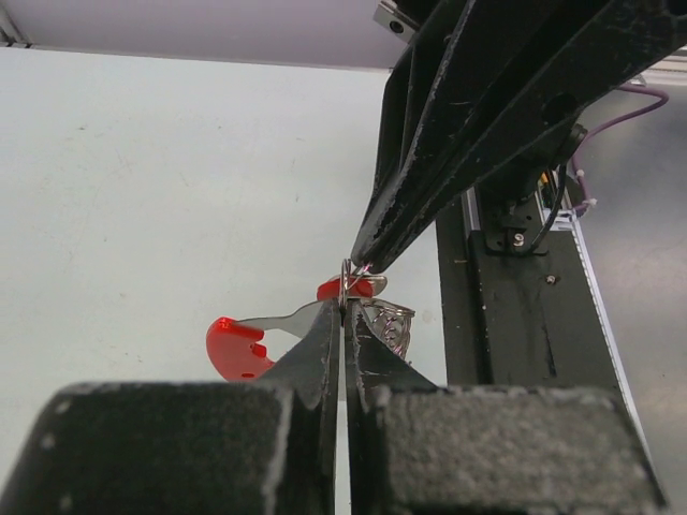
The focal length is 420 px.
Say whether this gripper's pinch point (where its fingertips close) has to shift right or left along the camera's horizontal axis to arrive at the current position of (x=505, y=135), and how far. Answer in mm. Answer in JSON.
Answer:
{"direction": "right", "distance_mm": 48}

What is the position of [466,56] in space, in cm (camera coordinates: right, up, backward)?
(3.2, 5.4, -11.0)

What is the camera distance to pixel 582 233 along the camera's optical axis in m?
0.489

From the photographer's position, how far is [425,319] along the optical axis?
0.424 metres

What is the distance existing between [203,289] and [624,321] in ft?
1.426

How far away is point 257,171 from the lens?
522 mm

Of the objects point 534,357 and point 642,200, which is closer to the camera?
point 534,357

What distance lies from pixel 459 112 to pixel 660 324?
17.22 inches

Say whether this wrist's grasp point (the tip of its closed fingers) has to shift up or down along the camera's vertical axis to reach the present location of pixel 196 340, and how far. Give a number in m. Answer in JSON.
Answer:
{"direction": "down", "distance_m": 0.059}

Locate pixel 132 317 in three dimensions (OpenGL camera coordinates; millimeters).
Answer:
(-211, -55, -409)

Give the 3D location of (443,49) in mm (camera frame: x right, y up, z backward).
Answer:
(29, 64, -126)

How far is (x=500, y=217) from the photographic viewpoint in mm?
483

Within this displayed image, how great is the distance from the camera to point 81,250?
17.63 inches

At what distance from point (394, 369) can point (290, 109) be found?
560 millimetres

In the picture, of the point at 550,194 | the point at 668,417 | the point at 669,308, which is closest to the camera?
the point at 668,417

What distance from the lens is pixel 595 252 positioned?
0.475 m

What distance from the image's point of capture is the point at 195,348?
395mm

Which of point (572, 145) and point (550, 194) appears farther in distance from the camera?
point (550, 194)

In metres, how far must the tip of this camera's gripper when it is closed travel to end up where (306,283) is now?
0.292

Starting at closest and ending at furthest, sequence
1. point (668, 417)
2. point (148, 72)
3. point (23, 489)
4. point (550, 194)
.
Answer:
point (23, 489), point (668, 417), point (550, 194), point (148, 72)

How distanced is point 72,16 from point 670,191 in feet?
3.000

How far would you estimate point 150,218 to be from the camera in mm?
475

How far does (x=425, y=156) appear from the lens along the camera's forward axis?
0.129 meters

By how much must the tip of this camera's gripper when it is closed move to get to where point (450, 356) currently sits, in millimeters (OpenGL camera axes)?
(102, -76, -259)

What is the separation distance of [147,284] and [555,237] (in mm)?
451

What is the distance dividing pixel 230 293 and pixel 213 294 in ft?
0.056

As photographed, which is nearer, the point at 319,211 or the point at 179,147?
the point at 319,211
